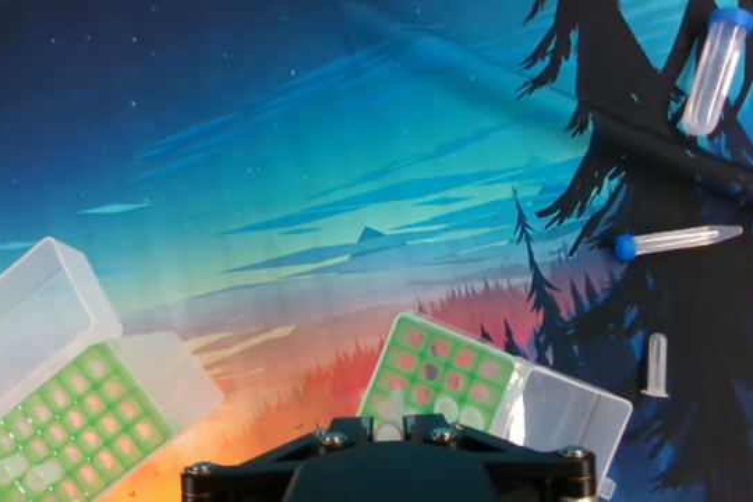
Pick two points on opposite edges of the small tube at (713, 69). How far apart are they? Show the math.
Real size ≈ 2.8 cm
Endpoints: (699, 65), (732, 76)
Apparent size = √((732 - 699)² + (76 - 65)²) = 35 px
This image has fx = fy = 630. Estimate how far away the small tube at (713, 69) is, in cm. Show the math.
Distance = focal length · real size / apparent size = 630 · 2.8 / 35 = 50.4 cm
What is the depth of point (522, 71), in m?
0.556
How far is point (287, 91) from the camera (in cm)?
56.7
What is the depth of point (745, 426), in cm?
54.3
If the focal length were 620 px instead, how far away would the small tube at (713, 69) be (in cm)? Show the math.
Distance = focal length · real size / apparent size = 620 · 2.8 / 35 = 49.6 cm
